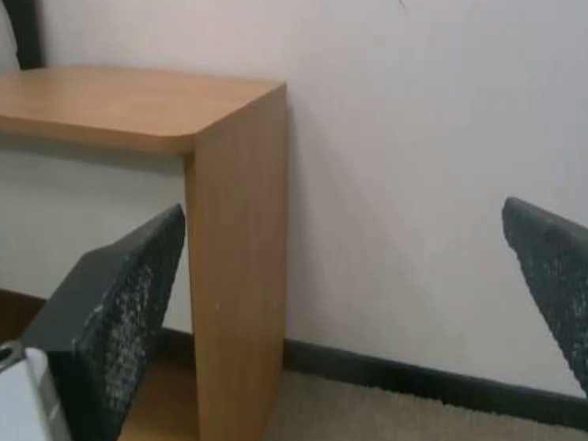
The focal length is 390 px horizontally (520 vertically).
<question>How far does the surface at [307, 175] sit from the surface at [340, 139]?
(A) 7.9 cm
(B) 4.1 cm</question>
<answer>A</answer>
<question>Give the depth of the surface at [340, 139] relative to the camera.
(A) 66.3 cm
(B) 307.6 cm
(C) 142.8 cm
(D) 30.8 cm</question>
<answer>A</answer>
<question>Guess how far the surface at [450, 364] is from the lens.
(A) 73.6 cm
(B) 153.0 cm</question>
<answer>A</answer>
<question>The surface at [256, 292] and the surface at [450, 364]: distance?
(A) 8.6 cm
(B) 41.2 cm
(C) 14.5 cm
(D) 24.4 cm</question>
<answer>B</answer>
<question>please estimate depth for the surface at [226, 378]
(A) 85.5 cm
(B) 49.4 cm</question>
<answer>B</answer>
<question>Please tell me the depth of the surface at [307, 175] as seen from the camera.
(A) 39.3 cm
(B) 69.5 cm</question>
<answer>B</answer>
